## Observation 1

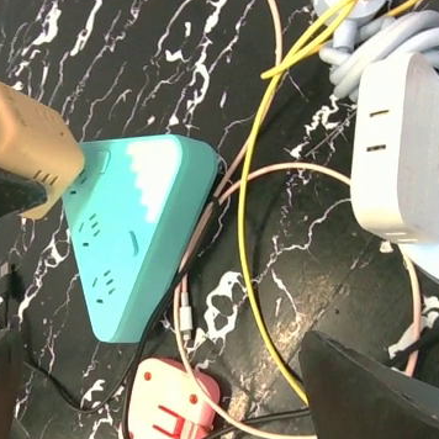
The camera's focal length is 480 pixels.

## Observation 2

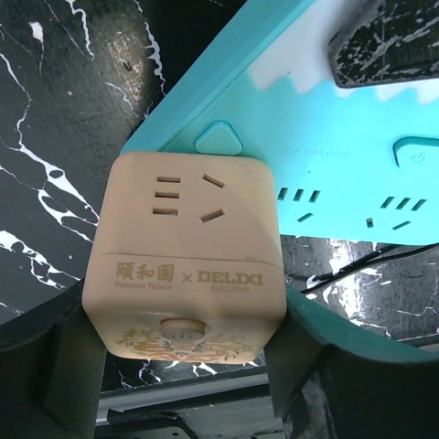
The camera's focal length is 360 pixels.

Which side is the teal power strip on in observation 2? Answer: right
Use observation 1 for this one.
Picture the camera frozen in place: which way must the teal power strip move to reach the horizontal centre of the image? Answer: right
